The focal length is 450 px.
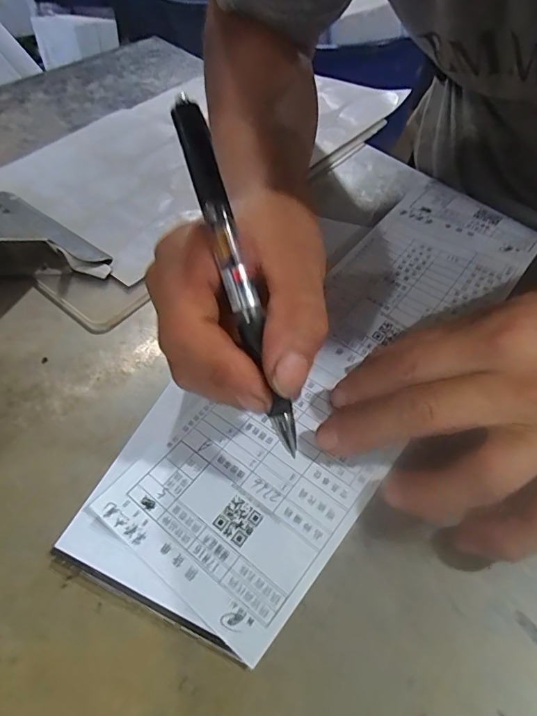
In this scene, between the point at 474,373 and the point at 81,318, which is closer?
the point at 474,373

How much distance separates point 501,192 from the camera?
45.9cm

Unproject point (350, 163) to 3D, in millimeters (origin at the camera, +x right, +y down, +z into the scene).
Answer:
(67, -157, 364)

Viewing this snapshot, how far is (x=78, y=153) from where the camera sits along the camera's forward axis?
0.405 metres

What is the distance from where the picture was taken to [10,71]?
40.23 inches

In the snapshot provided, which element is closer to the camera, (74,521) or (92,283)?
(74,521)

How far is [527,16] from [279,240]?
0.211 metres

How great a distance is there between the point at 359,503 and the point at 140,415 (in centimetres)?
11.5

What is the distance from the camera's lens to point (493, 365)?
169 millimetres

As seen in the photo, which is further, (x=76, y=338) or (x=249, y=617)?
(x=76, y=338)

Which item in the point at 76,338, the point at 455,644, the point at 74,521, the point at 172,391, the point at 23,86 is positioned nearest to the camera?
the point at 455,644

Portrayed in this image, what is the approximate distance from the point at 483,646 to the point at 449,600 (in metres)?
0.017

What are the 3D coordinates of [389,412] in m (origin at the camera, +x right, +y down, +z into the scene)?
(0.049, 0.022, 0.182)

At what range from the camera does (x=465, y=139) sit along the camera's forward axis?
48.1 centimetres

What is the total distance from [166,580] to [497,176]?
478 mm

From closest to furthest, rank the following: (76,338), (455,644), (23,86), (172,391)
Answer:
(455,644)
(172,391)
(76,338)
(23,86)

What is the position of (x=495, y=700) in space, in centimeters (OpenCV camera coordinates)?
(7.5, 11.4, 14.9)

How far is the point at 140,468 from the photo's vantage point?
20.6 cm

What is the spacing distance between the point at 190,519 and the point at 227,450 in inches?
1.35

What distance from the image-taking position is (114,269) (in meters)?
0.296

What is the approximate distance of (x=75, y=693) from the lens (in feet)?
0.521

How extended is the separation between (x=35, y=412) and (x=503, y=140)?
468 mm

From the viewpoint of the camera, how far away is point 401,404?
18.0 cm
